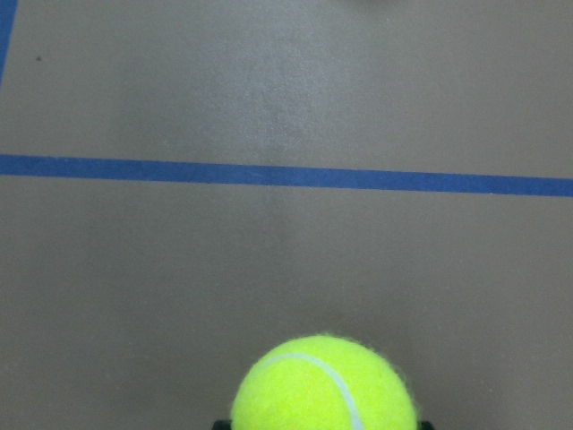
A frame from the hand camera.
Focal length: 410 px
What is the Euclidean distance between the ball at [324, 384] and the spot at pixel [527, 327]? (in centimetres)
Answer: 13.1 centimetres
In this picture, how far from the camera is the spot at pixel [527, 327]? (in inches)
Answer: 7.9 inches
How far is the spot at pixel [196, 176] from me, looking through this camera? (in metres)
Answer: 0.204 metres
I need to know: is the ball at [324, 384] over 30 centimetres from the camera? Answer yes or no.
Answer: No
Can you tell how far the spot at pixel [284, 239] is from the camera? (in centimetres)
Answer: 20.1 centimetres
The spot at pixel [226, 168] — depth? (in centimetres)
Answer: 20.6 centimetres
